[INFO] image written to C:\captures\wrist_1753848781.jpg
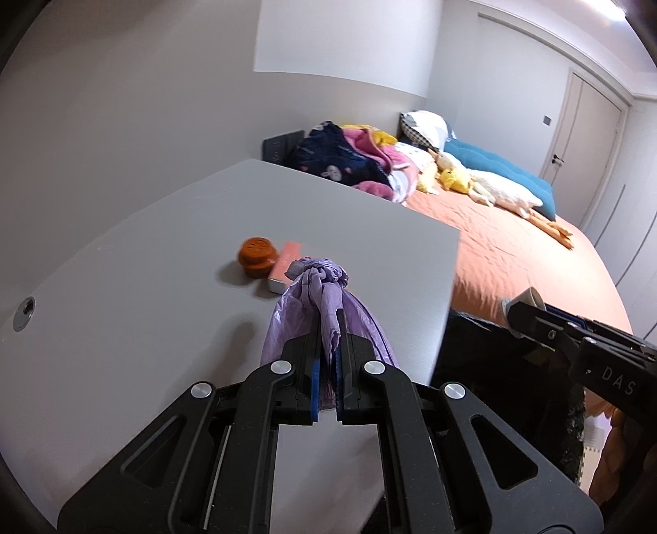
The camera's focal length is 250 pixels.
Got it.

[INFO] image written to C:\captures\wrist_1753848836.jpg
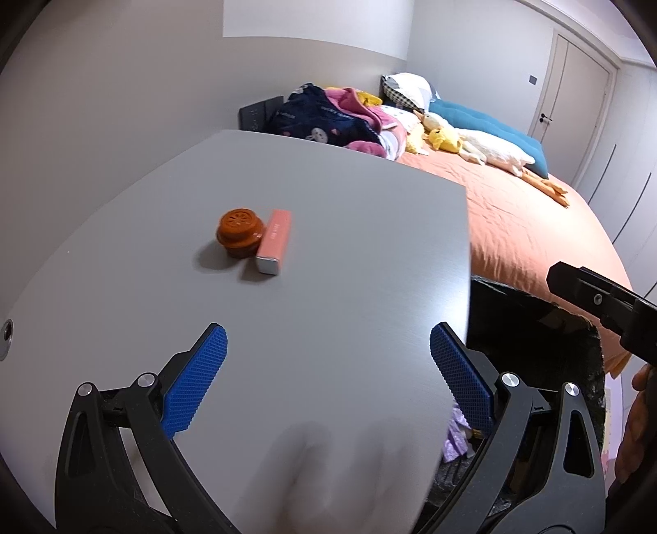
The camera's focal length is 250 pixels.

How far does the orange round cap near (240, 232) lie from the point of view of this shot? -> About 0.204 metres.
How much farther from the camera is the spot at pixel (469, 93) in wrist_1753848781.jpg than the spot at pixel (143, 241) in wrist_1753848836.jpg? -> 1.793 metres.
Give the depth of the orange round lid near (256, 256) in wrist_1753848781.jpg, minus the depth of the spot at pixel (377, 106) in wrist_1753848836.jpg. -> -0.549 metres.
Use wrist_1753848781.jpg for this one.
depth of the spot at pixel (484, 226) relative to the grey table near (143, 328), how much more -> About 0.885 metres.
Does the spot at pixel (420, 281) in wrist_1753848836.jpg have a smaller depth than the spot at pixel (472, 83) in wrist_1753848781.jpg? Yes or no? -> Yes.
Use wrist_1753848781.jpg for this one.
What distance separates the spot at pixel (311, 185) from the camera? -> About 0.473 metres.
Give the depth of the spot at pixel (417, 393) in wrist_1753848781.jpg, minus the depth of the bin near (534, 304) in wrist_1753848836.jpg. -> -0.267 metres.
